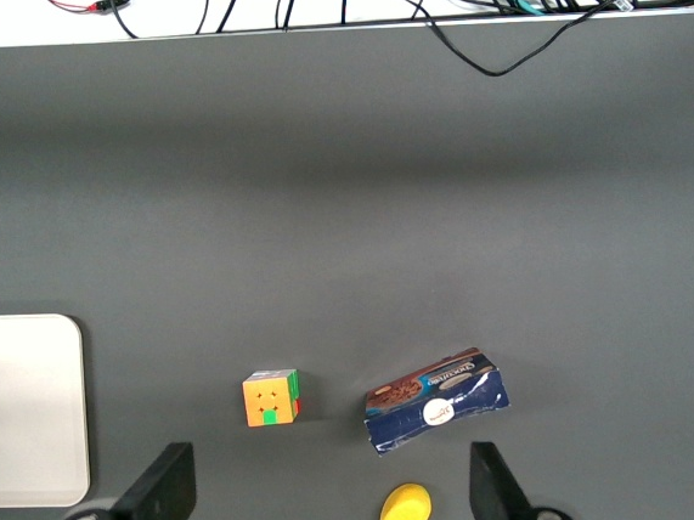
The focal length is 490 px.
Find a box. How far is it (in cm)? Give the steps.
Pixel: (457, 386)
Edges: (366, 424), (499, 373)
Apparent size = √((499 − 366)² + (424 − 373)²) = 142 px
Physical size ≈ 15.7 cm
Distance from the camera = focal length × physical size / apparent size = 490 × 15.7 / 142 = 54.2 cm
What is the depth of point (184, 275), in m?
0.629
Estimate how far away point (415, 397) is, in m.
0.546
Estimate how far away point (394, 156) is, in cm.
61.4
